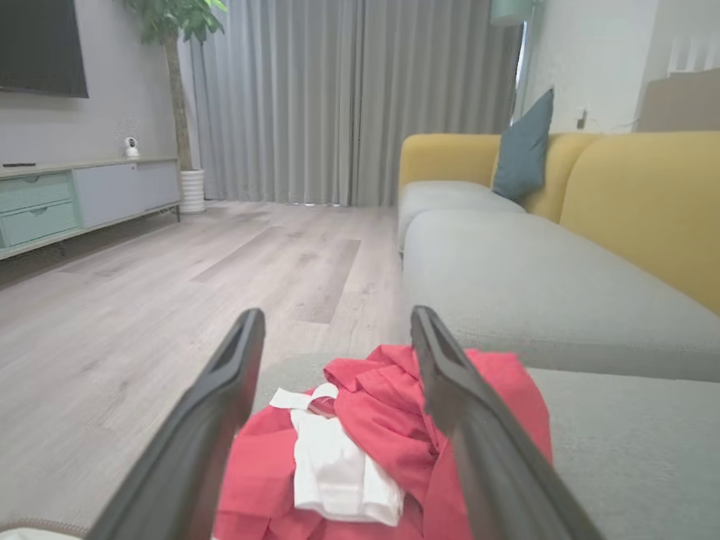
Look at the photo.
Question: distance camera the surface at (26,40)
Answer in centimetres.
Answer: 181.0 centimetres

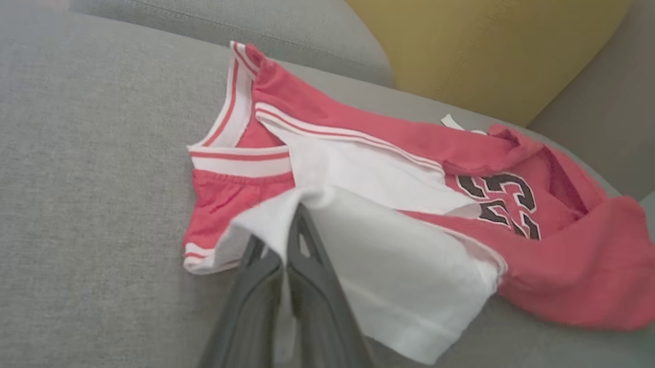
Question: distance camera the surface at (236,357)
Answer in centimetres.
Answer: 5.9 centimetres

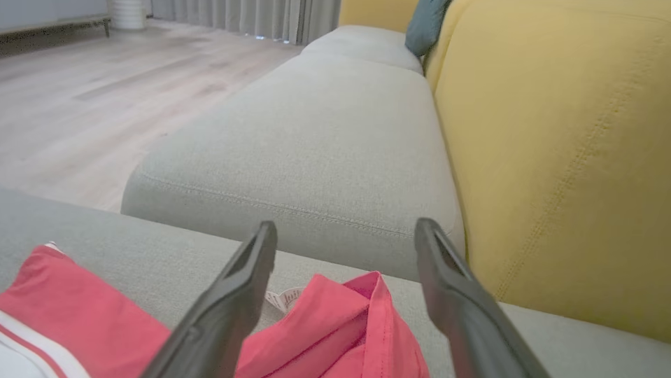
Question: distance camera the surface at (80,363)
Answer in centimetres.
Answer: 21.6 centimetres

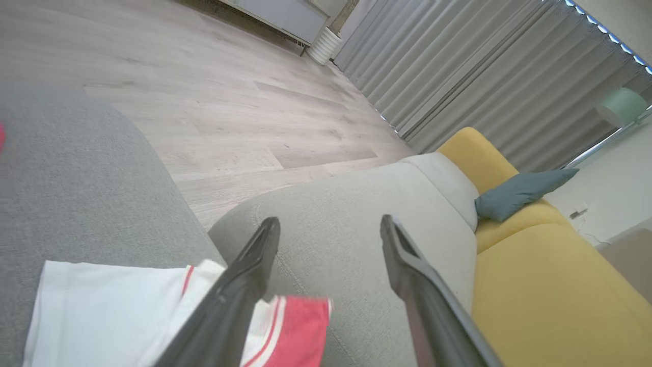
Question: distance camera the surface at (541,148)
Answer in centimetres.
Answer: 264.9 centimetres

